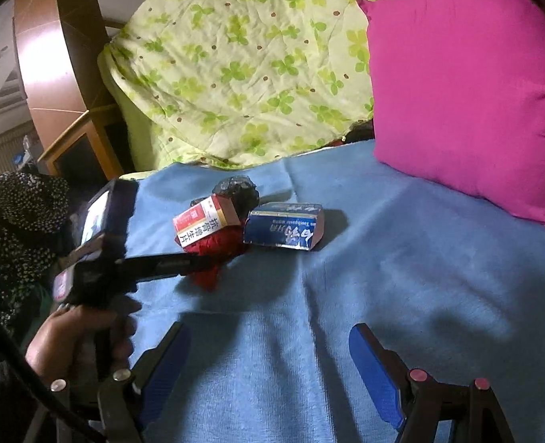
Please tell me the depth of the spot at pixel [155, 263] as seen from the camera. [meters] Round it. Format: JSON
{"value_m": 0.19}
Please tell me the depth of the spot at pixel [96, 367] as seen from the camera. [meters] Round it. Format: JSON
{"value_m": 0.14}
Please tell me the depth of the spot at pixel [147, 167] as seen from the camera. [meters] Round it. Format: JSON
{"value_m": 0.97}
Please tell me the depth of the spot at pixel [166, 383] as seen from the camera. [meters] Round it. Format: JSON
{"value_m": 0.07}
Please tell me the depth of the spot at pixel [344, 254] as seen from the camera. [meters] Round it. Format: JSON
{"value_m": 0.26}
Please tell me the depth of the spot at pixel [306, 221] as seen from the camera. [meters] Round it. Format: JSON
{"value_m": 0.28}
